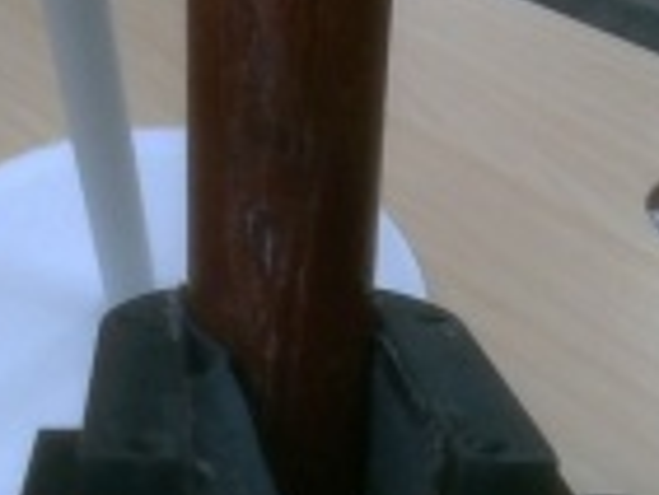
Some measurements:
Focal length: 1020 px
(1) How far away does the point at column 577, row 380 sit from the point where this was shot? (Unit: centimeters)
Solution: 35.8
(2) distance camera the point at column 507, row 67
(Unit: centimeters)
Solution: 49.2
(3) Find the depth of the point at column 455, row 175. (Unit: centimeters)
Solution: 43.3
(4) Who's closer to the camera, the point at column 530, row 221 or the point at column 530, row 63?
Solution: point at column 530, row 221
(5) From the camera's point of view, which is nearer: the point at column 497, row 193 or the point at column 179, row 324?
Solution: point at column 179, row 324
